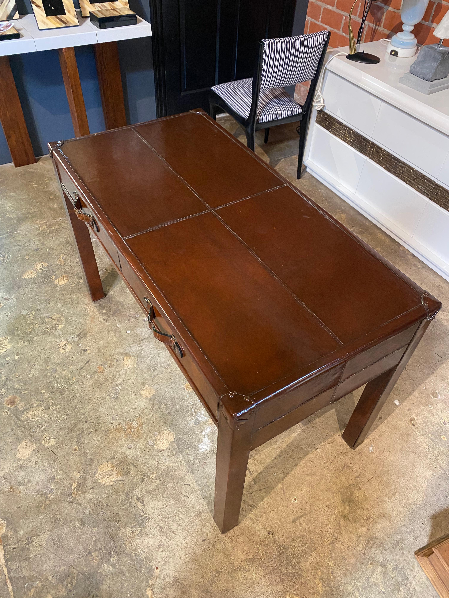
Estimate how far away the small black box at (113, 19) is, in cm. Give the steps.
Endpoints: (90, 20), (136, 15)
Real size ≈ 25.6 cm
Size in the image = √((136 − 90)² + (20 − 15)²) = 46 px
Focal length ≈ 430 px
Distance = focal length × real size / size in the image = 430 × 25.6 / 46 = 239.3 cm
